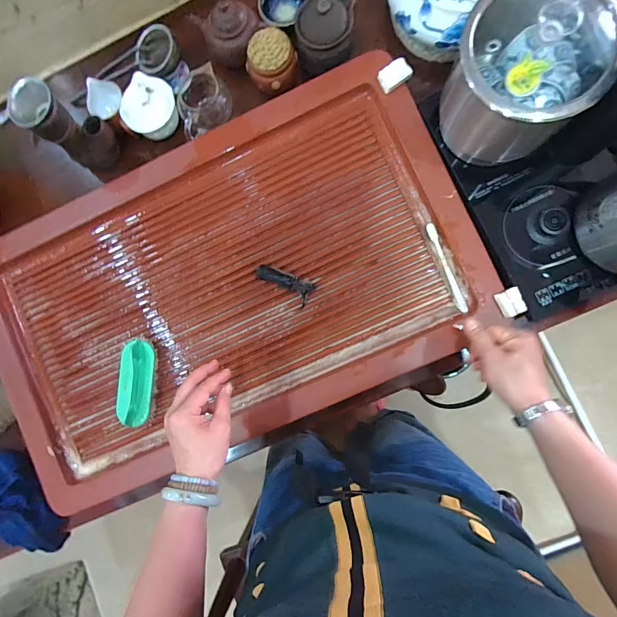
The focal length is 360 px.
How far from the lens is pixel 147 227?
22.75 inches

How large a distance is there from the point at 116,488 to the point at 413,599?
1.730 ft

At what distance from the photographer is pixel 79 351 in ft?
1.88

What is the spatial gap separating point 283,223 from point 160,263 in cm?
20.7

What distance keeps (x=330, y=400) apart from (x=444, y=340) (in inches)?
7.55

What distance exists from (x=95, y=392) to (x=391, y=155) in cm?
60.4

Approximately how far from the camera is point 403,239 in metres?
0.57

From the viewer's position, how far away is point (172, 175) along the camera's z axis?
1.920 ft

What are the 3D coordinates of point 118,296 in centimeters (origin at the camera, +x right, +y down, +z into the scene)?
(-31.2, -2.0, 58.0)

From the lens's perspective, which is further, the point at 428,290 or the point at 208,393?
the point at 428,290

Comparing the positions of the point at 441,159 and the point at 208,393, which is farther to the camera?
the point at 441,159

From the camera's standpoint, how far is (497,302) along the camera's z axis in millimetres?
527

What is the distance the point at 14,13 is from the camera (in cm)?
103.7

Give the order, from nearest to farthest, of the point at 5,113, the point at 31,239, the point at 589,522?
the point at 589,522, the point at 5,113, the point at 31,239

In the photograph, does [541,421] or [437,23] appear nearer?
[541,421]

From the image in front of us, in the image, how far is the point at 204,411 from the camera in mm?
452

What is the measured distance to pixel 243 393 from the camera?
0.55 meters

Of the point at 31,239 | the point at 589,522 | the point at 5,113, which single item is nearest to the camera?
the point at 589,522

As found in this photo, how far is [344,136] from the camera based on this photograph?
57.7cm

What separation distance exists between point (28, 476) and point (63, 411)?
0.11 m

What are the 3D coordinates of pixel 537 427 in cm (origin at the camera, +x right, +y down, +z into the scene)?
(23.6, 12.4, 37.6)

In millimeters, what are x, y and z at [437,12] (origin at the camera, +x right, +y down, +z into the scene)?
(186, -429, 548)

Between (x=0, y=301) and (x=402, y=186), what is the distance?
2.252 ft
